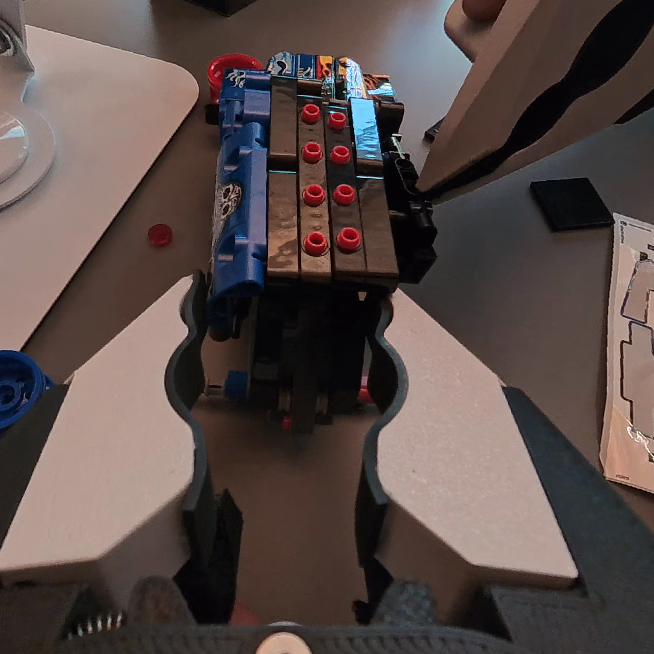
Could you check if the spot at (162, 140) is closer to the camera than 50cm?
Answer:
yep
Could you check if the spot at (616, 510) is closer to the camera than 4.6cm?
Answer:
nope
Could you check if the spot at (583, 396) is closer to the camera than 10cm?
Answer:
nope
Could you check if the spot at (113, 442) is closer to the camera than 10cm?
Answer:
yep
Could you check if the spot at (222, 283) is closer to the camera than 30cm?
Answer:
yep
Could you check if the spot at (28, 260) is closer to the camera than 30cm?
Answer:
yep
